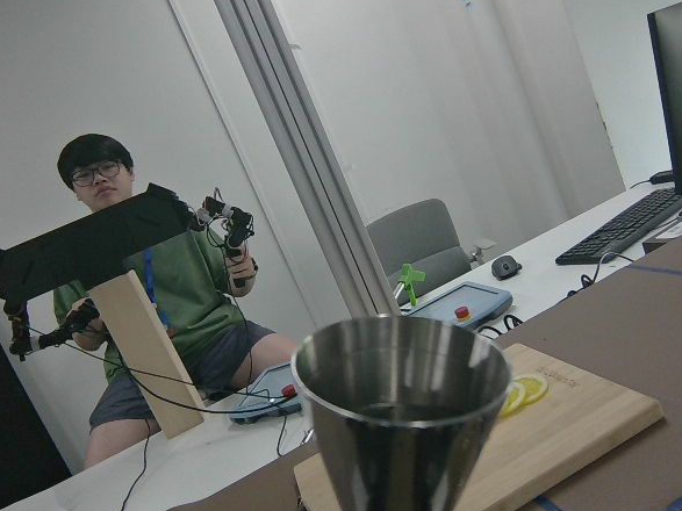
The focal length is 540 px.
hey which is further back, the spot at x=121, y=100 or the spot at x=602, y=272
The spot at x=121, y=100
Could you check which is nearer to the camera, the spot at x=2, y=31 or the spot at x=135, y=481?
The spot at x=135, y=481
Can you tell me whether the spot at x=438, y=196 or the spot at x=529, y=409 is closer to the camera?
The spot at x=529, y=409
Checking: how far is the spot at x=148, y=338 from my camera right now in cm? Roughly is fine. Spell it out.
One hundred twenty-five centimetres
